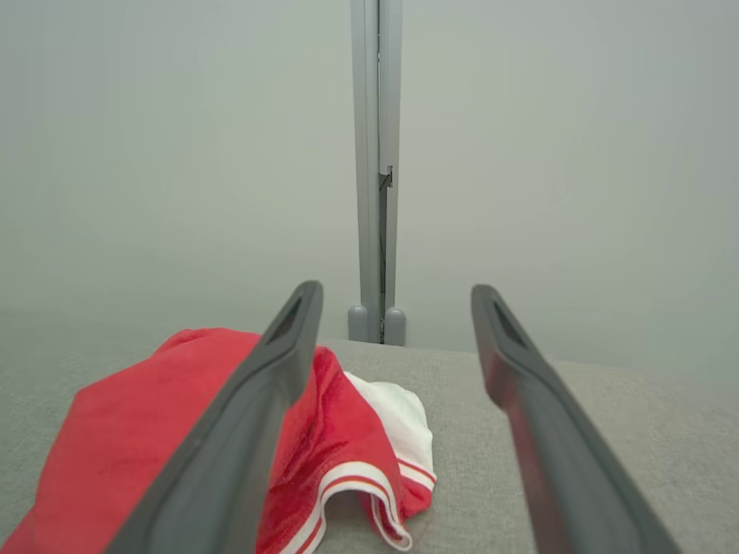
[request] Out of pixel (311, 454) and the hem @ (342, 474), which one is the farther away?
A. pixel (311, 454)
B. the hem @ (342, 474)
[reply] A
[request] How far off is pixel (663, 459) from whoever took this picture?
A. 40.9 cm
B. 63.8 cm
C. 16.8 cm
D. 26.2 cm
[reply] D
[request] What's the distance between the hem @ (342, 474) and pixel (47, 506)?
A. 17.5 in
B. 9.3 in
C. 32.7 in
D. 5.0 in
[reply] D
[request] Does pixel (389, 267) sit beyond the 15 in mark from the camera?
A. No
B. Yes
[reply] B
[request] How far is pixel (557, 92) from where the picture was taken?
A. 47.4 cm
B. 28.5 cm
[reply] A
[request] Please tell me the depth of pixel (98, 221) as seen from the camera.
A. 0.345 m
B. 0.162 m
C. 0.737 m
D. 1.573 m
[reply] C
